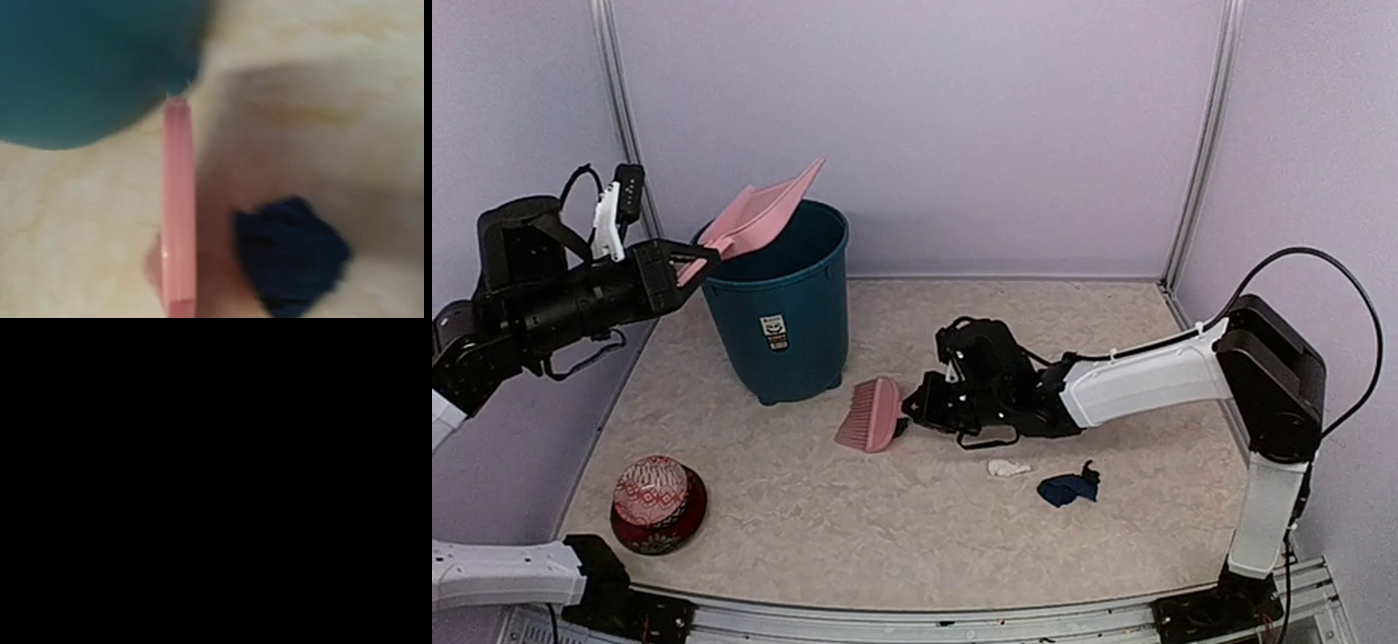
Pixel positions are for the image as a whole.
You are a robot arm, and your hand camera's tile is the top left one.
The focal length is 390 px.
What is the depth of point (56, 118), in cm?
21.7
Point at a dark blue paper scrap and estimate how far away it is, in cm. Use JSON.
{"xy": [290, 258], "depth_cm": 16.2}
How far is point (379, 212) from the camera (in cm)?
15.5
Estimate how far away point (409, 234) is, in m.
0.145
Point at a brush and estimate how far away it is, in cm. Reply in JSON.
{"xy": [178, 227], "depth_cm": 10.5}
